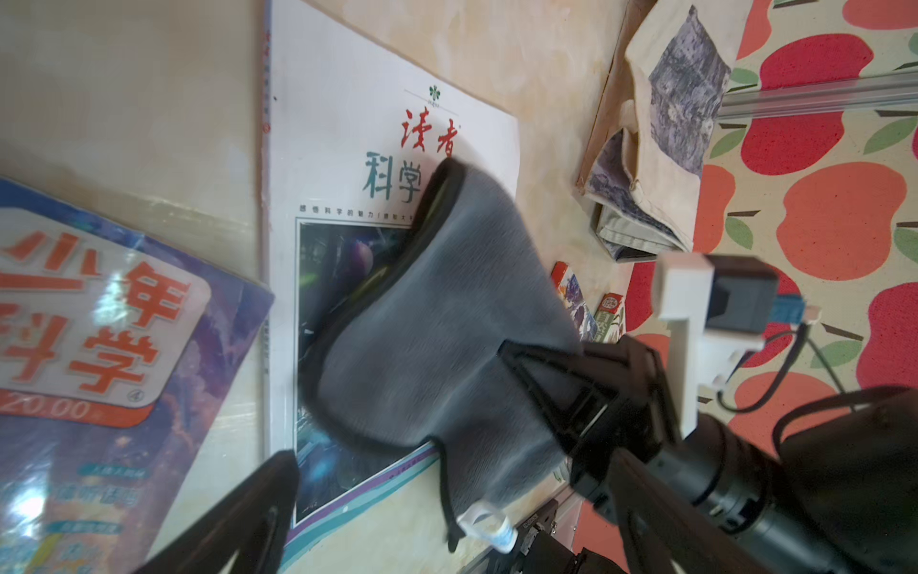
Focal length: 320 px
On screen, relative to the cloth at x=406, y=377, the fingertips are lower.
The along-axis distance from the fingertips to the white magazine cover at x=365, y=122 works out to 125 millimeters.
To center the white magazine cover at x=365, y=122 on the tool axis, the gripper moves 47 millimeters left and 81 millimeters up.
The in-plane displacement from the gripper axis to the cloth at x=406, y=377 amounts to 29 millimeters left and 51 millimeters down.
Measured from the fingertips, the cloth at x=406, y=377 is 107 millimeters away.
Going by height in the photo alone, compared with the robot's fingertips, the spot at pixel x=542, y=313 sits higher.
